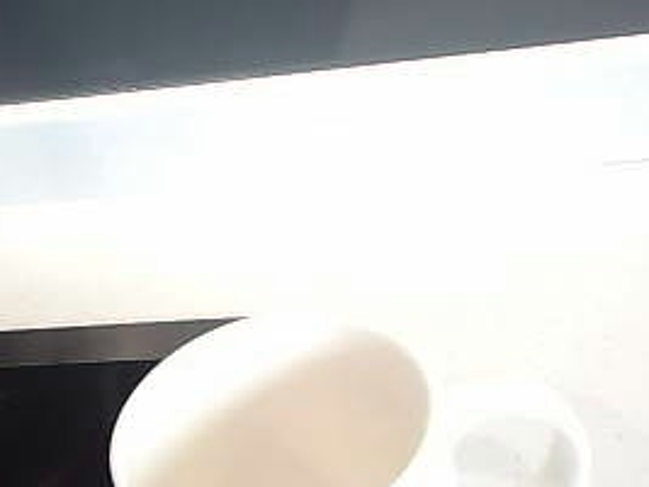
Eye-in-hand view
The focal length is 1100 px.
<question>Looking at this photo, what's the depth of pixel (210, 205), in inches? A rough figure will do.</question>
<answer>The camera is 22 in from pixel (210, 205).</answer>
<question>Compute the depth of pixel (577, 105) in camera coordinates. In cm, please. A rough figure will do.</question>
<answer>It's roughly 50 cm from the lens.</answer>
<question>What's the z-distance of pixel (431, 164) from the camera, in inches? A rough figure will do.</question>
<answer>The camera is 21 in from pixel (431, 164).</answer>
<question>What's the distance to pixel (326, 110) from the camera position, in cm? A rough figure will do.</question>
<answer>The camera is 52 cm from pixel (326, 110).</answer>
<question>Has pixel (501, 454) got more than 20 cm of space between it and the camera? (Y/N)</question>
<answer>Y</answer>
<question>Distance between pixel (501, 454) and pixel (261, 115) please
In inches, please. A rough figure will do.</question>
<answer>I'd say 8 in.</answer>
